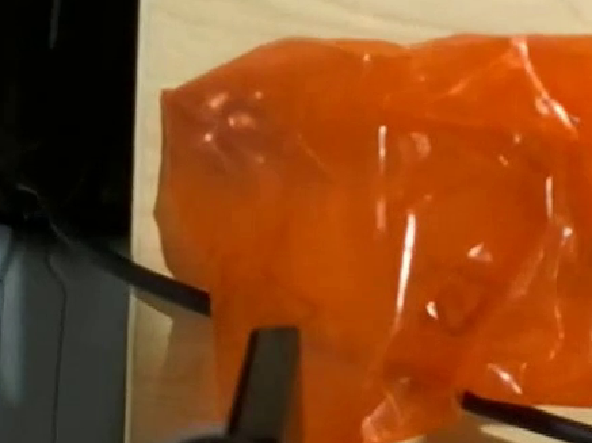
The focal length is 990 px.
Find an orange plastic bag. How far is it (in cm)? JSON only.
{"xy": [440, 199], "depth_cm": 23.5}
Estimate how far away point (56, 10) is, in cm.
76.6
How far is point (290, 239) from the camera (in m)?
0.254
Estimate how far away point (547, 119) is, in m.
0.243
